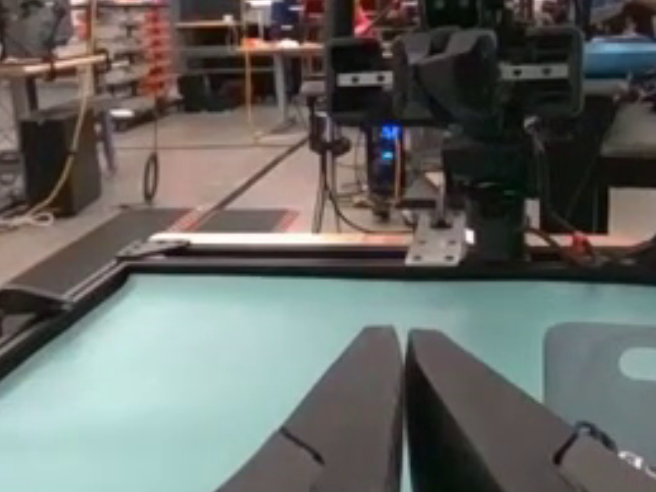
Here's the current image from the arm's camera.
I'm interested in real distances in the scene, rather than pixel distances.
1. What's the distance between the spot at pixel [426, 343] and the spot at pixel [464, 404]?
roughly 1.9 centimetres
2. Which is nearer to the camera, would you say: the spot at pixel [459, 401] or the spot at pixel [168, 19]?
the spot at pixel [459, 401]
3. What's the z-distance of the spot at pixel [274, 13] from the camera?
roughly 471.7 centimetres
